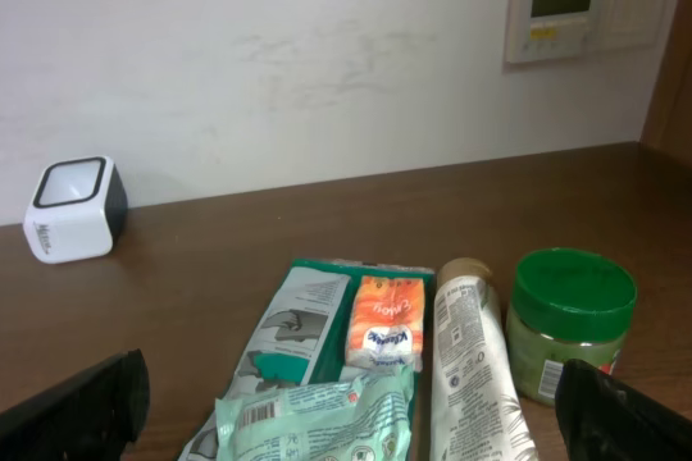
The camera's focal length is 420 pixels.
Prompt: How far in front of the tool tip does the mint-green packet at x=327, y=421 sit along the gripper's pointing direction, ignoring sideways offset, in centimetres? Number only.
Response: 9.5

Prompt: For alignment with the mint-green packet at x=327, y=421, what lateral step should the arm take, in centimetres? Number only. Positive means right.
Response: -0.9

